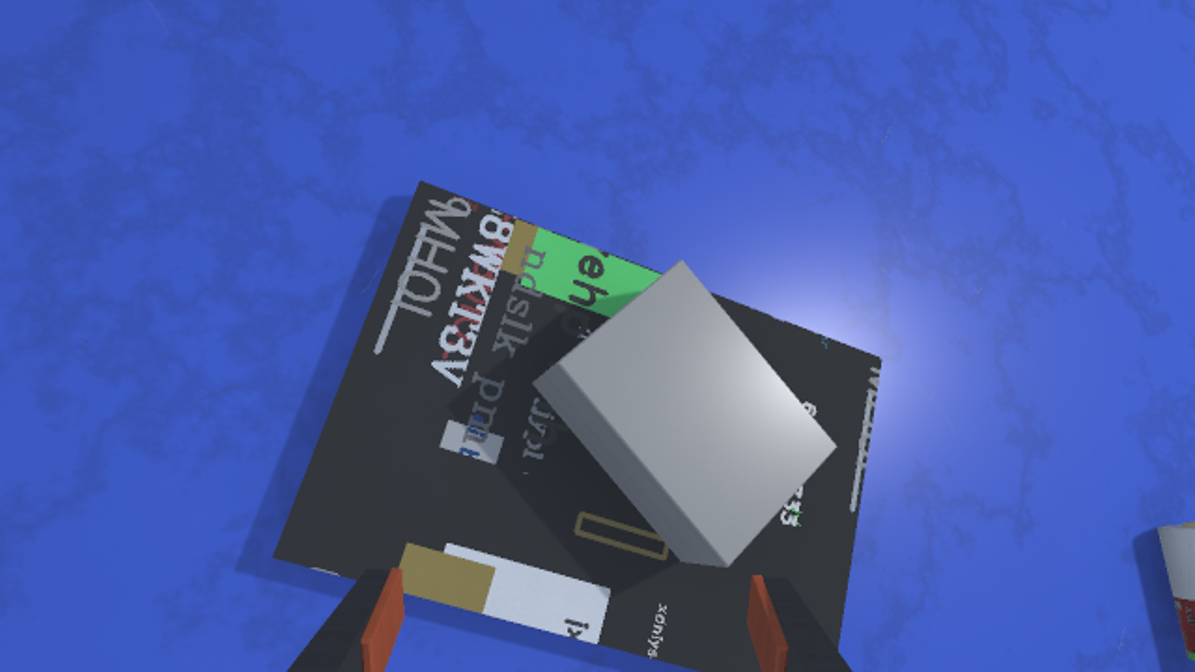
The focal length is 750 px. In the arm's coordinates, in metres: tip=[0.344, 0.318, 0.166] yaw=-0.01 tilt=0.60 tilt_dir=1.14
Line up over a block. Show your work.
Block: pixel (688, 419)
Spot straight below the gripper: (499, 569)
Error right in the picture ~ 0.045 m
Error up in the picture ~ 0.042 m
Picture right, in the arm's axes = (cos(yaw), sin(yaw)) = (cos(-0.01), sin(-0.01)) = (1.000, -0.010)
Picture up, in the arm's axes = (-sin(yaw), cos(yaw)) = (0.010, 1.000)
Move = error right * picture right + error up * picture up = 0.045 * (1.000, -0.010) + 0.042 * (0.010, 1.000) = (0.045, 0.042) m
New position = tip + move = (0.344, 0.318) + (0.045, 0.042) = (0.389, 0.360) m
Length of the move = sqrt(0.045**2 + 0.042**2) = 0.062 m
Already lined up (within 0.02 m)? 0.062 >= 0.02, so no
